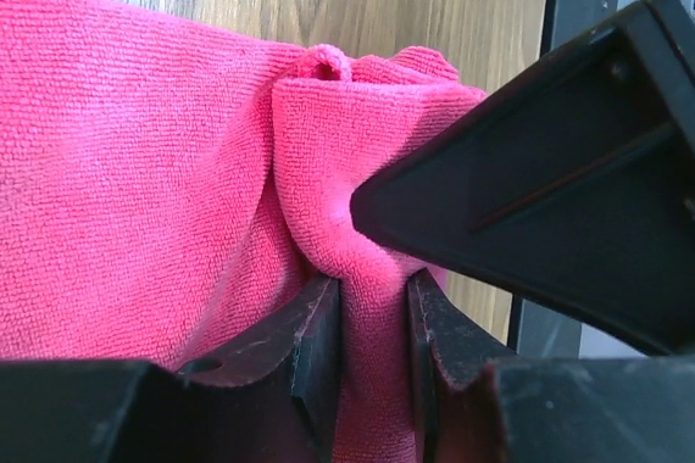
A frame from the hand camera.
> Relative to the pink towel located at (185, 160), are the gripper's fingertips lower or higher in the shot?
lower
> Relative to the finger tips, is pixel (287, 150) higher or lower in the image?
higher
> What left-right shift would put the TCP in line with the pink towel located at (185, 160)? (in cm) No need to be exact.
4 cm to the left
